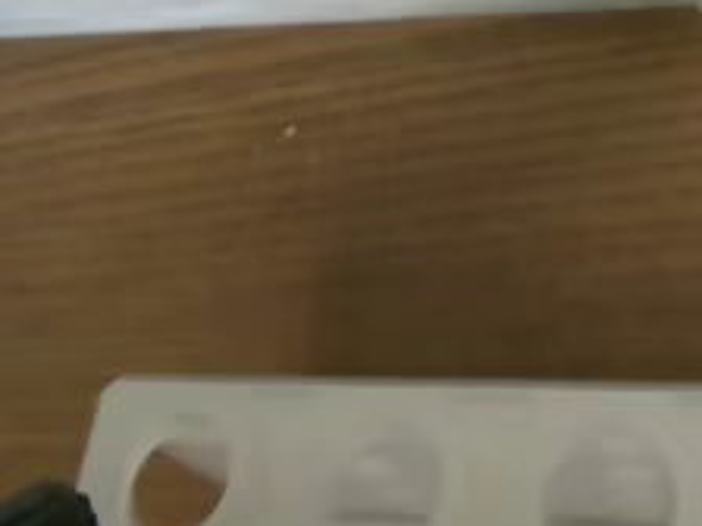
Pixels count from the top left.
**From where this photo was taken, how far away is point (380, 261)? Answer in a sentence.**
From the viewpoint of this photo, point (380, 261) is 10.7 in away.

**Give the 3D distance separating point (73, 336) and point (380, 261). Answer in a sentence.**
The 3D distance between point (73, 336) and point (380, 261) comes to 3.2 in.

**point (380, 10) vs point (656, 164), which is further away
Answer in a sentence.**
From the camera's viewpoint, the farther of point (380, 10) and point (656, 164) is point (380, 10).

**What's the depth to point (4, 176)? Answer in a sentence.**
Point (4, 176) sits 12.6 in from the camera.

